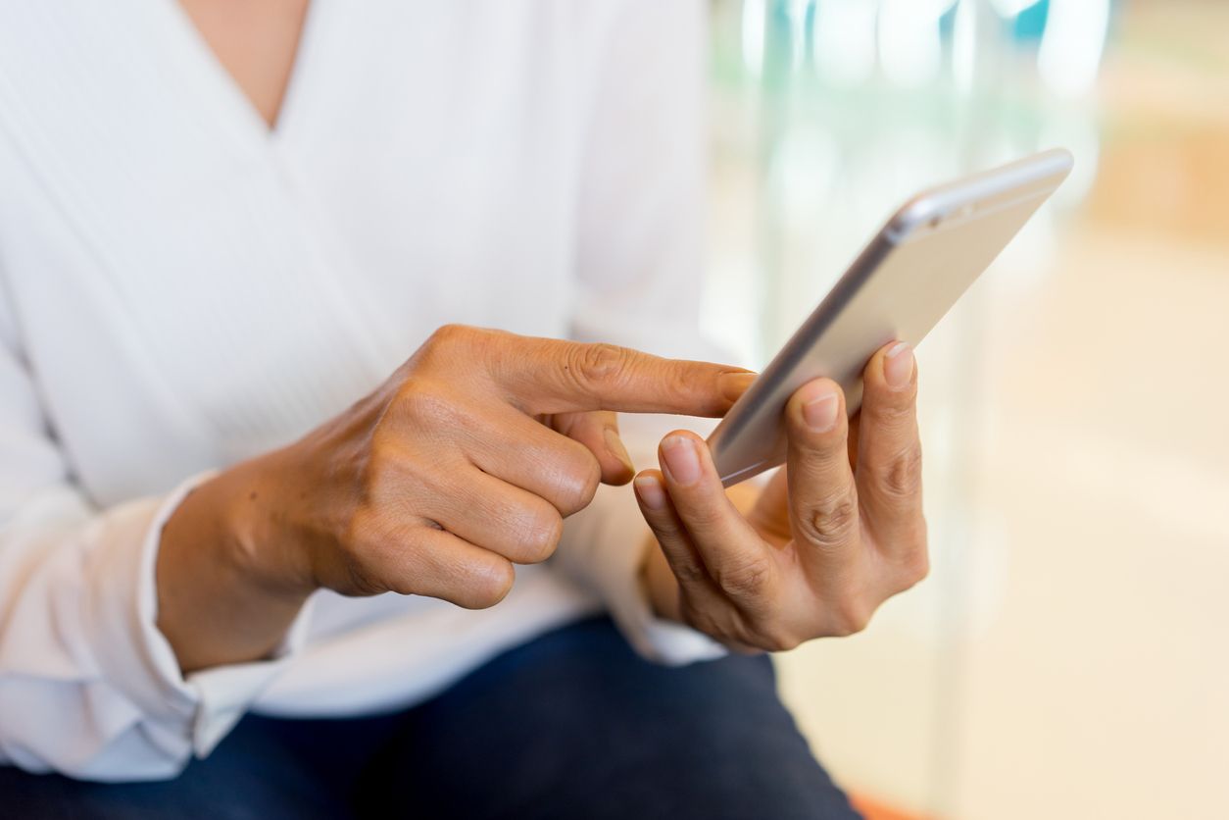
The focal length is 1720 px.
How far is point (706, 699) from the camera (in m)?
0.700
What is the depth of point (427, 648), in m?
0.716
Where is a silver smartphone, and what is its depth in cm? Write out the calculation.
Location: (888, 299)
Edge pixels: (712, 461), (1062, 149)
Apparent size = sqrt((1062 - 712)**2 + (461 - 149)**2) = 469 px
True size ~ 13.5 cm
Depth = focal length * true size / apparent size = 1720 * 13.5 / 469 = 49.5 cm
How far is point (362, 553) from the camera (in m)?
0.528
